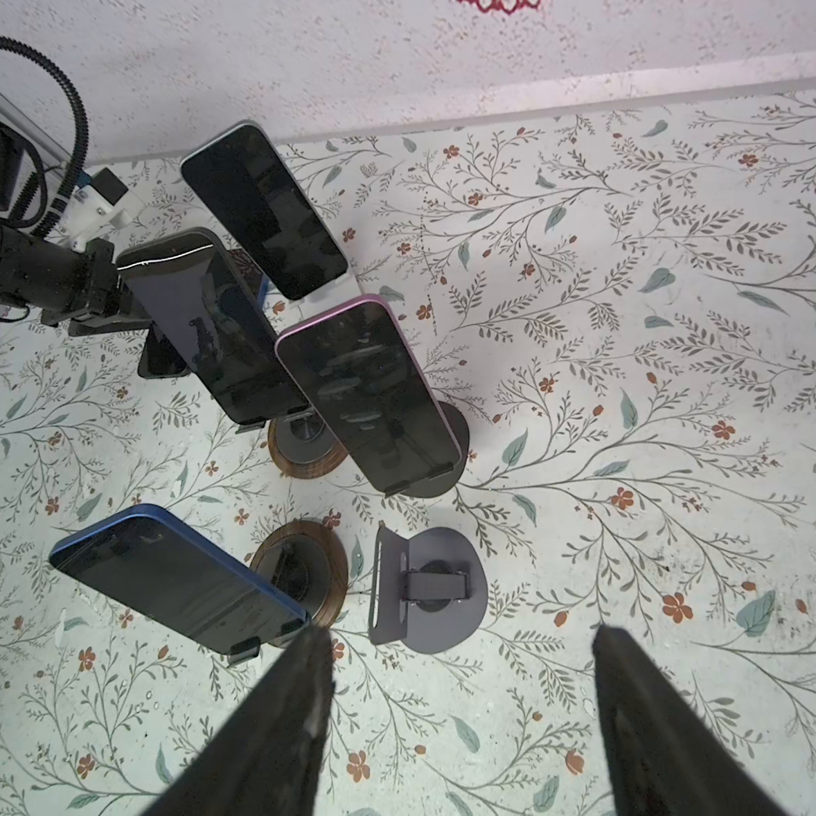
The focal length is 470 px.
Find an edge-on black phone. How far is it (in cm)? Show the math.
Pixel: (184, 280)
Edge pixels: (157, 239), (275, 417)
Apparent size = √((275 - 157)² + (417 - 239)²) = 214 px
Physical size ≈ 14.5 cm
Distance from the camera = focal length × physical size / apparent size = 470 × 14.5 / 214 = 31.8 cm
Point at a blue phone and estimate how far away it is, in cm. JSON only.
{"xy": [138, 557], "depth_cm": 26.0}
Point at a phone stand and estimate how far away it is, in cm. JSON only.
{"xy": [429, 578], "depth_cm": 31.7}
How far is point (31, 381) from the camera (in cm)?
56.6
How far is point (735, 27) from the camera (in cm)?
45.0
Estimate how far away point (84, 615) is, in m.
0.434
